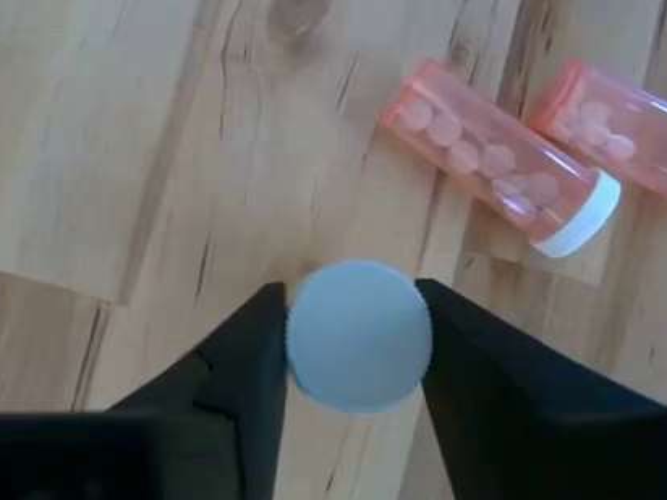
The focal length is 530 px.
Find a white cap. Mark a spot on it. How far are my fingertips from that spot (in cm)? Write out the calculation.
Where the fingertips would meet: at (356, 301), depth ~ 10.9 cm
White cap: at (358, 327), depth ~ 9.0 cm
Ahead = object depth - fingertip depth = 9.0 - 10.9 = -1.9 cm
Right of the fingertips ~ -0.2 cm
Down from the fingertips ~ 0.1 cm
Total distance = sqrt(ahead**2 + right**2 + down**2) = sqrt((-1.9)**2 + (-0.2)**2 + 0.1**2) = 1.9 cm
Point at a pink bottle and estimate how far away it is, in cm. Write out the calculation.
Position in the image: (552, 196)
Edges: (404, 85), (596, 229)
Size in the image = sqrt((596 - 404)**2 + (229 - 85)**2) = 240 px
True size ~ 6.5 cm
Depth = focal length * true size / size in the image = 530 * 6.5 / 240 = 14.4 cm
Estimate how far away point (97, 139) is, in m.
0.152
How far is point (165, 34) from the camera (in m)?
0.156
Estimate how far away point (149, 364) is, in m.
0.147
